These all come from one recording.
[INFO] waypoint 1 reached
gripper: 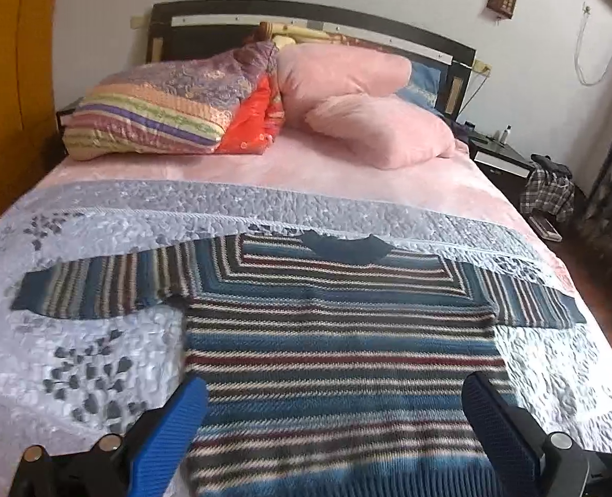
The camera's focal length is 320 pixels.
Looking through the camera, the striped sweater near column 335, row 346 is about 46.0 centimeters away.
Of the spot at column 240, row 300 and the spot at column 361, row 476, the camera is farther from the spot at column 240, row 300.
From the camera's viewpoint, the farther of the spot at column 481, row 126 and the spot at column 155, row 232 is the spot at column 481, row 126.
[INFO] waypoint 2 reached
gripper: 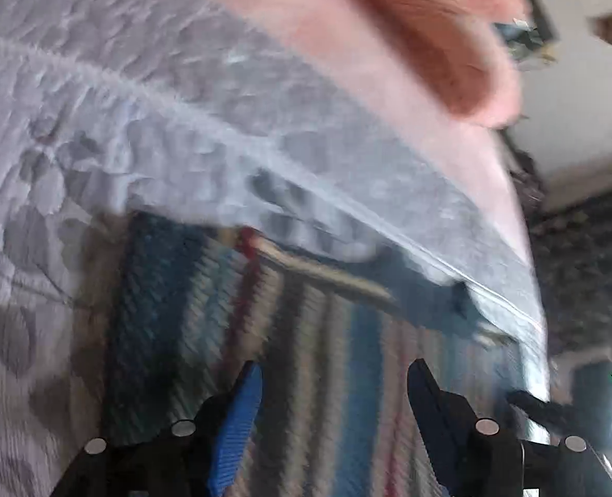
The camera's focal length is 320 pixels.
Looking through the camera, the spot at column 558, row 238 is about 197.1 centimeters away.
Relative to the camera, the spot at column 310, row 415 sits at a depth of 16.5 centimeters.
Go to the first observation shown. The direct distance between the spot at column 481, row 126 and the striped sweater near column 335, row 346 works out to 212.5 centimeters.
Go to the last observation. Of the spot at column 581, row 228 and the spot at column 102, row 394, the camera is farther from the spot at column 581, row 228.
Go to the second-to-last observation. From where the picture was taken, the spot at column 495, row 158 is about 167.2 centimeters away.
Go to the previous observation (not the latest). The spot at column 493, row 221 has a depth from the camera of 91.3 centimeters.
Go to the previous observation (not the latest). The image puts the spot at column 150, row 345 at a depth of 42.6 centimeters.
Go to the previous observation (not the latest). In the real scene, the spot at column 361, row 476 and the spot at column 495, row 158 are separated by 195.1 centimeters, point to point.
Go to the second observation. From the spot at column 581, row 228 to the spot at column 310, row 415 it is 275.1 centimeters.
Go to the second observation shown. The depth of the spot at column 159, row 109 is 17.0 centimeters.
